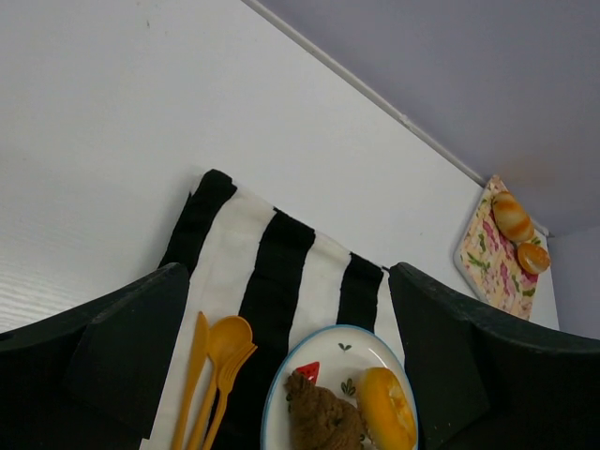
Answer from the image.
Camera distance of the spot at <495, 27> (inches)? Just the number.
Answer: 20.1
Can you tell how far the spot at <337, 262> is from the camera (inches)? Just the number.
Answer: 17.3
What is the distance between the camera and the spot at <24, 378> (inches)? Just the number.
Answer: 2.5
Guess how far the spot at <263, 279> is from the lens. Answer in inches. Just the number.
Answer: 14.9
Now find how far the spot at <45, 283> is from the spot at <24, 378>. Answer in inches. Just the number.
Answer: 10.0
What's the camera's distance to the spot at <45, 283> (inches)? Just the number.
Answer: 10.7
